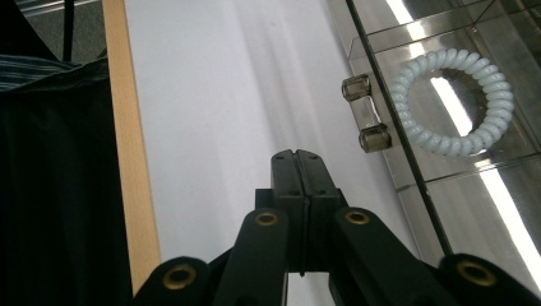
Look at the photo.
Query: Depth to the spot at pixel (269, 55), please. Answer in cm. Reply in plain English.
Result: The z-distance from the camera to the spot at pixel (269, 55) is 22.1 centimeters.
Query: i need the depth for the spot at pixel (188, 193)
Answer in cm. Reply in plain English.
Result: Relative to the camera, the spot at pixel (188, 193) sits at a depth of 19.3 centimeters.
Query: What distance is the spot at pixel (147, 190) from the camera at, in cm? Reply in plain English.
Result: The depth of the spot at pixel (147, 190) is 19.5 centimeters.
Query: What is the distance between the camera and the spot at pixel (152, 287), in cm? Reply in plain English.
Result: From the look of it, the spot at pixel (152, 287) is 5.2 centimeters from the camera.
